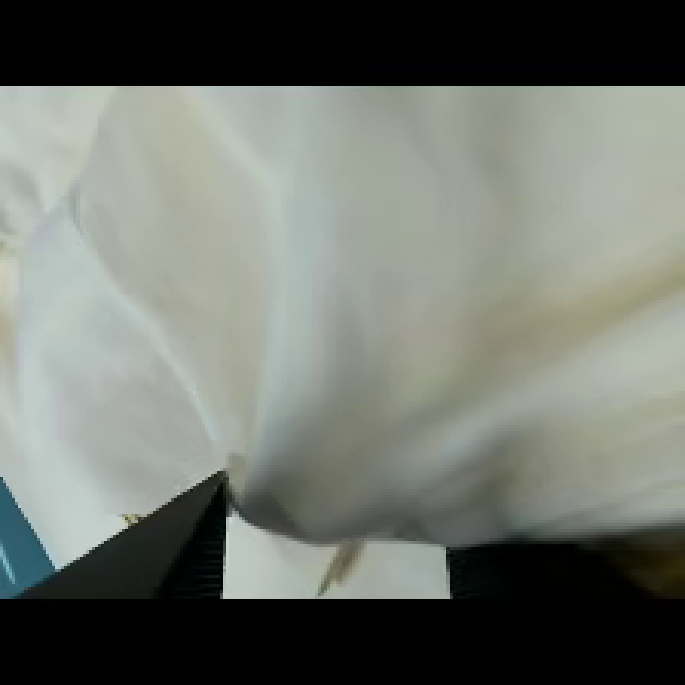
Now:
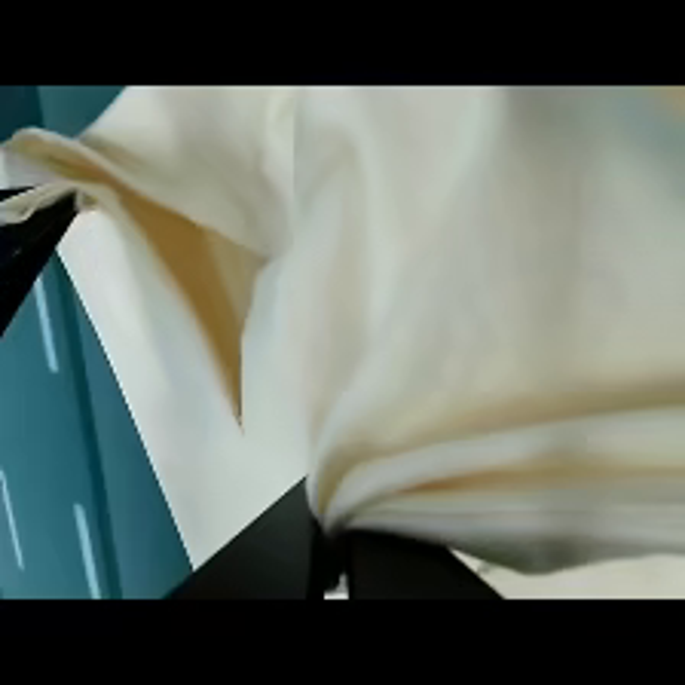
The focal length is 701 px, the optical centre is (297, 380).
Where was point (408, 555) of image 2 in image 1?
on the gripper
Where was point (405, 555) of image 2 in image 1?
on the gripper
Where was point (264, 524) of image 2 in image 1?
on the gripper
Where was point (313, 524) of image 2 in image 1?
on the gripper
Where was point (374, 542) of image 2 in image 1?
on the gripper
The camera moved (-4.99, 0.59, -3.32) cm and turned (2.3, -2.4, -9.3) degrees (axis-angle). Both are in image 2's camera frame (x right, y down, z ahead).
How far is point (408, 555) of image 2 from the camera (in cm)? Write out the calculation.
Same point in image 1: it moves with the camera, so can't triangulate
Depth ≈ 11.8 cm
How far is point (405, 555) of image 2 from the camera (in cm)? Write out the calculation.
Same point in image 1: it moves with the camera, so can't triangulate
Depth ≈ 11.8 cm
